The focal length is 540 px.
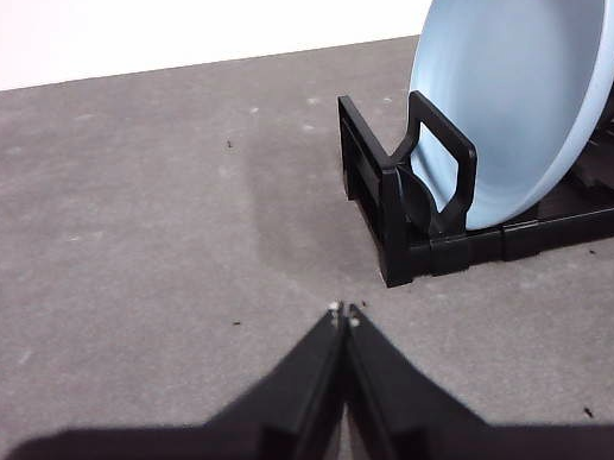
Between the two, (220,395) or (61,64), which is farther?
(61,64)

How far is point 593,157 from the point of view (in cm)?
37.9

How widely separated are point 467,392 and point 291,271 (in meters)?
0.135

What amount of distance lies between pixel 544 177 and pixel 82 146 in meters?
0.443

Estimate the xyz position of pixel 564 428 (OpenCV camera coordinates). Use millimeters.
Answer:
(27, 21, 56)

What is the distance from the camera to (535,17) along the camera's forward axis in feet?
1.031

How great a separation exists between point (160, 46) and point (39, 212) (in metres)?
0.373

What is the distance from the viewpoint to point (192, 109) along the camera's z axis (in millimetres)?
599

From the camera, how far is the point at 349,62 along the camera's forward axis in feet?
2.259

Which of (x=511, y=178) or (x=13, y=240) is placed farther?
(x=13, y=240)

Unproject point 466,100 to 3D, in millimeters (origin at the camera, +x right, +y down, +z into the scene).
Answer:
(113, -92, 375)

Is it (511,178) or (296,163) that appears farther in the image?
(296,163)

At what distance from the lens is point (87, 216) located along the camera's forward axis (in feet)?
1.404

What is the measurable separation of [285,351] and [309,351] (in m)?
0.191

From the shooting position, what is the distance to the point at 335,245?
14.30 inches

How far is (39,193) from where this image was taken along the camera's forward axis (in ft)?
1.539

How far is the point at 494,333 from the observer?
282mm

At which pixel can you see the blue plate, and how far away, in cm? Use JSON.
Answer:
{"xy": [514, 71], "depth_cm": 32.7}
